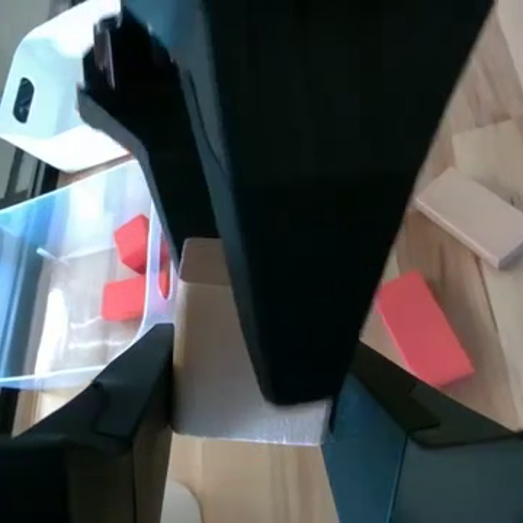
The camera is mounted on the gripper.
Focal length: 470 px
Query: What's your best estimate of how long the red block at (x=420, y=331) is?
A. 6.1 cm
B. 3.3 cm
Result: A
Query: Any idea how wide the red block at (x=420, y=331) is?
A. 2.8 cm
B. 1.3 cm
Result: A
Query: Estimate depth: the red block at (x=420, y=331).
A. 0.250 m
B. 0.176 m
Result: A
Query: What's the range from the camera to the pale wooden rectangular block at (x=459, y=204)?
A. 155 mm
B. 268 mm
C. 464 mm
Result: B
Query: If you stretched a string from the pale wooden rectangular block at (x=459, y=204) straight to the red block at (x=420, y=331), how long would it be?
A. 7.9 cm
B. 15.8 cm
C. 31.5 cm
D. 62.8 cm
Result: A
